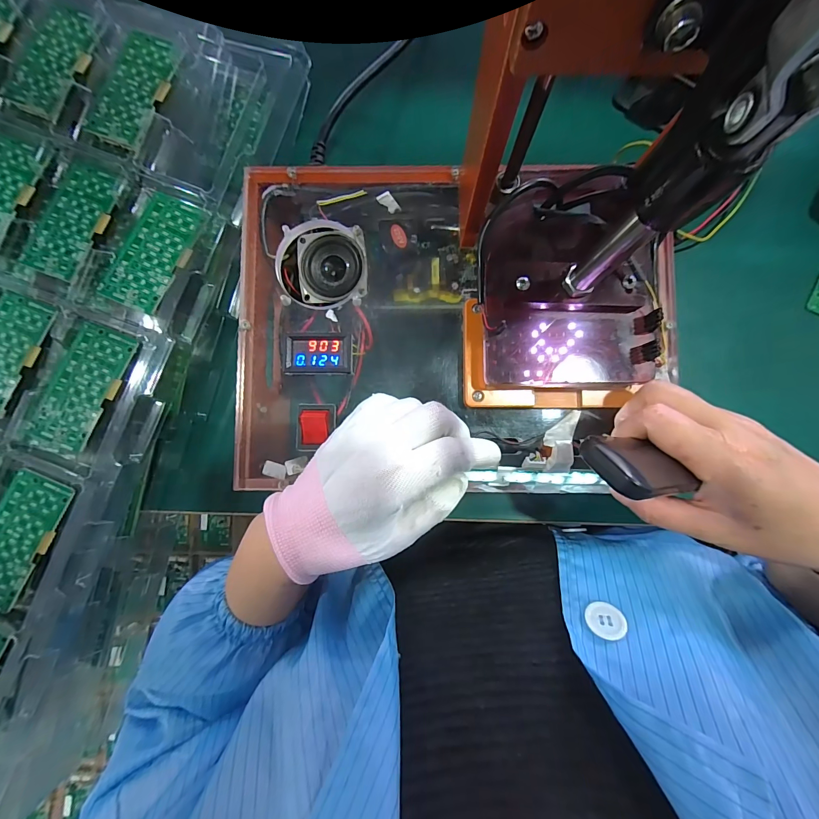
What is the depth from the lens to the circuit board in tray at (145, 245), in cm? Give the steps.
Edges: (184, 198), (121, 303)
Real size across the line of sight ≈ 9.7 cm
Size in pixels = √((184 − 121)² + (303 − 198)²) = 122 px
Focal length ≈ 350 px
Depth = focal length × real size ÷ size in pixels = 350 × 9.7 ÷ 122 = 27.8 cm
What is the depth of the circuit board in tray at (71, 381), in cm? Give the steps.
Edges: (113, 329), (43, 450)
Real size across the line of sight ≈ 10.9 cm
Size in pixels = √((113 − 43)² + (450 − 329)²) = 140 px
Depth = focal length × real size ÷ size in pixels = 350 × 10.9 ÷ 140 = 27.2 cm
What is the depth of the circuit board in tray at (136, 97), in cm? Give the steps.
Edges: (160, 38), (107, 143)
Real size across the line of sight ≈ 9.5 cm
Size in pixels = √((160 − 107)² + (143 − 38)²) = 118 px
Depth = focal length × real size ÷ size in pixels = 350 × 9.5 ÷ 118 = 28.2 cm
